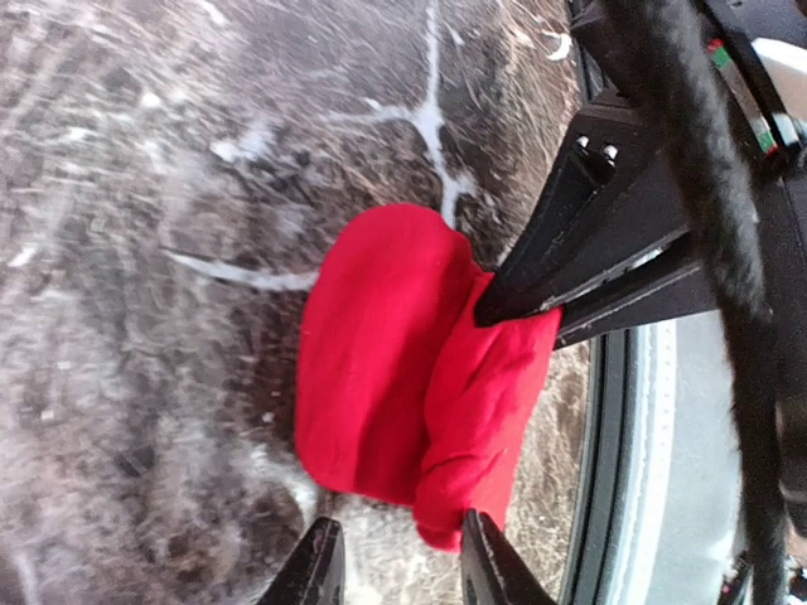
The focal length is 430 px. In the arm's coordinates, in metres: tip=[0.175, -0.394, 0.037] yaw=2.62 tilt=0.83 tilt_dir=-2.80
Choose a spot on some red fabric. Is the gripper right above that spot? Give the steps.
Red fabric: at (416, 397)
Spot straight below the gripper: (349, 505)
Offset right in the image ~ 0.015 m
Offset up in the image ~ 0.030 m
Image right, in the arm's axes = (cos(yaw), sin(yaw)) = (cos(2.62), sin(2.62)) = (-0.867, 0.498)
Image up, in the arm's axes = (-sin(yaw), cos(yaw)) = (-0.498, -0.867)
Move = offset right * image right + offset up * image up = 0.015 * (-0.867, 0.498) + 0.030 * (-0.498, -0.867) = (-0.028, -0.019) m
Target = tip + move = (0.175, -0.394) + (-0.028, -0.019) = (0.147, -0.413) m
Distance to move = sqrt((-0.028)**2 + (-0.019)**2) = 0.034 m
Lined up (within 0.02 m)? 0.034 >= 0.02, so no
